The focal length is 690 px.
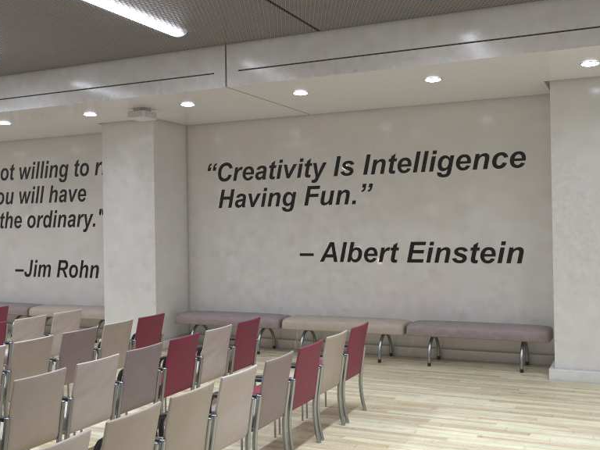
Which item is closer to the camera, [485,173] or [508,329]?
[508,329]

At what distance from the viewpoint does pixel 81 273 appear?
485 inches

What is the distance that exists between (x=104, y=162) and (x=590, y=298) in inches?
289

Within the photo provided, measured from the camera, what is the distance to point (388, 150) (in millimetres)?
9807

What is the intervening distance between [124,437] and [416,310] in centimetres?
651

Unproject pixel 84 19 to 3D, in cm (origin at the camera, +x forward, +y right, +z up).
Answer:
(718, -220, 210)

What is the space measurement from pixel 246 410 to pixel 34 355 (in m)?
2.46

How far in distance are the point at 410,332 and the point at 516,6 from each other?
433 cm

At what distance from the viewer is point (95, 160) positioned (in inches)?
479

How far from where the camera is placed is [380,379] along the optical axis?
8273 mm

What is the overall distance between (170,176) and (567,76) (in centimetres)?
605

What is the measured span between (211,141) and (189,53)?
2802 mm

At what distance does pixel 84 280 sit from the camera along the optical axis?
40.3ft

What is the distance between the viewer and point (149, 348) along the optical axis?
226 inches

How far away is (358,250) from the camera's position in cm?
1002

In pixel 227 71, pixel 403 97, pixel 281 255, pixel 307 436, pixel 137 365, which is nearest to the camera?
pixel 137 365

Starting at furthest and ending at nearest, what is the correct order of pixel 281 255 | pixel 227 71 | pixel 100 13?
pixel 281 255 → pixel 227 71 → pixel 100 13

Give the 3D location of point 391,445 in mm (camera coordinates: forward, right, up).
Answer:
(5797, 764, -1851)

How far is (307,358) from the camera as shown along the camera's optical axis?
5616 millimetres

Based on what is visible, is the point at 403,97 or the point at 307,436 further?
the point at 403,97

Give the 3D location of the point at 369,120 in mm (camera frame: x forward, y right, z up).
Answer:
(9932, 996, 1501)

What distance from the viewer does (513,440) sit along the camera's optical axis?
19.2 feet

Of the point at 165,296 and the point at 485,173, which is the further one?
the point at 165,296
